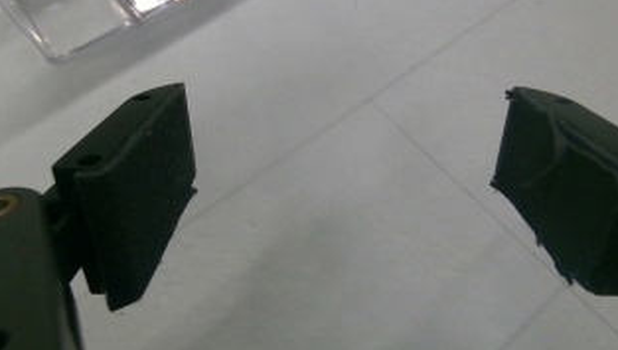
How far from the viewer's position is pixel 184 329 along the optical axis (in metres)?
0.136

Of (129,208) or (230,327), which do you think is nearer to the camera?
(129,208)

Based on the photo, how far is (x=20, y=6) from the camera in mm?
197

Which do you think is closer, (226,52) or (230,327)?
(230,327)

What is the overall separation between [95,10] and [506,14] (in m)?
0.190

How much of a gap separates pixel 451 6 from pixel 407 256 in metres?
0.118

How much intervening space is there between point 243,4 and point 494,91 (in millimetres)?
119

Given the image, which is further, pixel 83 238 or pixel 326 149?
pixel 326 149

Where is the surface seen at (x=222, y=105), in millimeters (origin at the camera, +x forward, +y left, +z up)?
(173, 35, 28)

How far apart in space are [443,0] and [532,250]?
0.386 ft

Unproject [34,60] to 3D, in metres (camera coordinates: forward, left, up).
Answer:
(0.189, 0.122, 0.051)

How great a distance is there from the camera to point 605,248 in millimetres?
75

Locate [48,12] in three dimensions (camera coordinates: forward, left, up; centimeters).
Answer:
(20.2, 12.4, 7.7)

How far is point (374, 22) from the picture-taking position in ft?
0.619

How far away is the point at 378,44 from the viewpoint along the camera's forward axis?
183 millimetres

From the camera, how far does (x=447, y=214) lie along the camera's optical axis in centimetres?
14.7

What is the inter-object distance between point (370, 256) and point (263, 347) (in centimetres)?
4.3

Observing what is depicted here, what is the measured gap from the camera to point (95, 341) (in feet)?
0.443

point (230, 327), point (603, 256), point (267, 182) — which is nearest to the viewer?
point (603, 256)

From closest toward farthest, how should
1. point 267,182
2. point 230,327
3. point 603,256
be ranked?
point 603,256, point 230,327, point 267,182

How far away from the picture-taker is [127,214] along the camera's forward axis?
7.8 centimetres

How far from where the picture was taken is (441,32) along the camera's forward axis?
18.3 centimetres

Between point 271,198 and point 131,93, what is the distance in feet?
0.255
